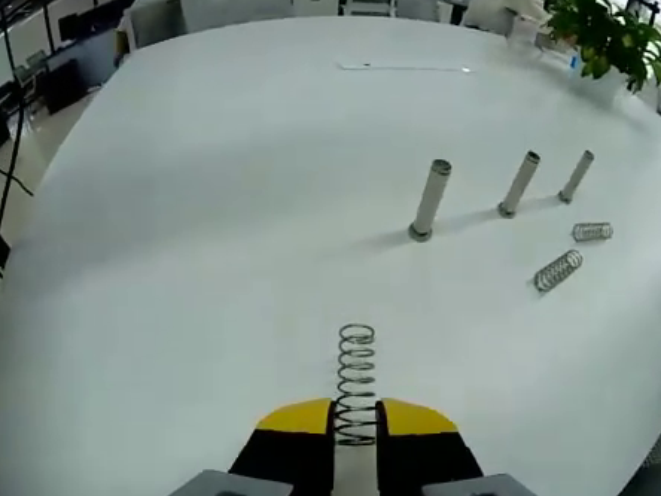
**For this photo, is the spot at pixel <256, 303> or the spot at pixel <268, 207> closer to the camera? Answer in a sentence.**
Of the two, the spot at pixel <256, 303> and the spot at pixel <268, 207>, the one nearest the camera is the spot at pixel <256, 303>.

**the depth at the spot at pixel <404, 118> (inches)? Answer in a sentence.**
The distance between the camera and the spot at pixel <404, 118> comes out to 12.8 inches.

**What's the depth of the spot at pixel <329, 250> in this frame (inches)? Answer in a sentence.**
The range from the camera to the spot at pixel <329, 250> is 7.9 inches.

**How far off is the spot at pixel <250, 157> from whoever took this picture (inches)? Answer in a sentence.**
The z-distance from the camera to the spot at pixel <250, 157> is 10.6 inches.

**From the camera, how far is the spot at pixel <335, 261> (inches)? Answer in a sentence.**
Looking through the camera, the spot at pixel <335, 261> is about 7.7 inches away.

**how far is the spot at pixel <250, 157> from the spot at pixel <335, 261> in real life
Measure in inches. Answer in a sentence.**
The real-world distance between the spot at pixel <335, 261> and the spot at pixel <250, 157> is approximately 5.4 inches.

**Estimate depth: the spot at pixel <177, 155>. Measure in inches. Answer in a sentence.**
Along the camera's viewing axis, the spot at pixel <177, 155> is 10.9 inches out.

